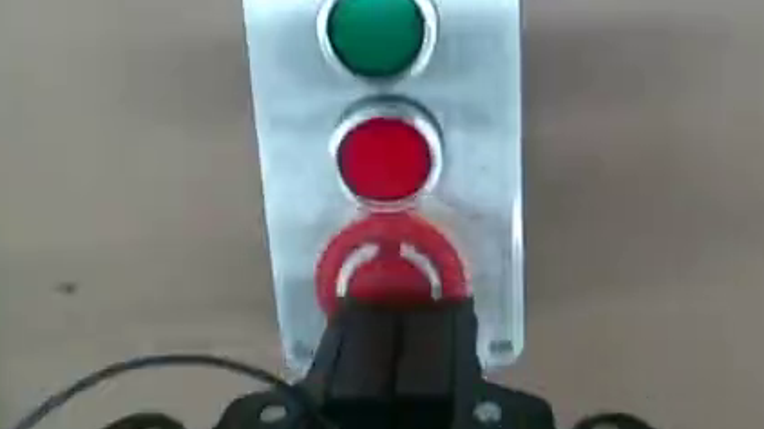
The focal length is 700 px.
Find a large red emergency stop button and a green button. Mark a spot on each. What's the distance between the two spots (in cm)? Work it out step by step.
Large red emergency stop button: at (390, 257), depth ~ 17.3 cm
Green button: at (377, 28), depth ~ 17.0 cm
Difference across the image ~ 5.6 cm
Depth difference = 17.3 - 17.0 = 0.3 cm
Straight-line distance = sqrt(difference across the image**2 + depth difference**2) = sqrt(5.6**2 + 0.3**2) = 5.6 cm
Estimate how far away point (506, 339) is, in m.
0.200
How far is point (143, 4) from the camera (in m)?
0.247
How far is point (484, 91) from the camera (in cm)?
18.2
